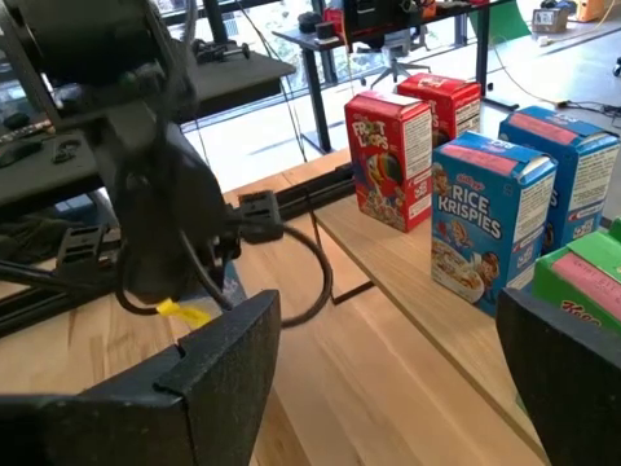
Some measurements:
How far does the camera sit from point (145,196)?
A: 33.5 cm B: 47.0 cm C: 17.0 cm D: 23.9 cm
D
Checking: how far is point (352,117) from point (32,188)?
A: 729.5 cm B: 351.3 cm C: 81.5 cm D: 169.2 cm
C
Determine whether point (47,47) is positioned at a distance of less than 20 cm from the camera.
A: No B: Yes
A
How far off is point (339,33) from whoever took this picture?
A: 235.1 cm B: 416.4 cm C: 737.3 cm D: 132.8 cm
A
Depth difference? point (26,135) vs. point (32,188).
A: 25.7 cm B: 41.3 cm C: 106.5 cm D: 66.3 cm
A
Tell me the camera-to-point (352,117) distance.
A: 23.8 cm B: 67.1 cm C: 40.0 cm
C
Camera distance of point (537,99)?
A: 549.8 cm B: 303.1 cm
B
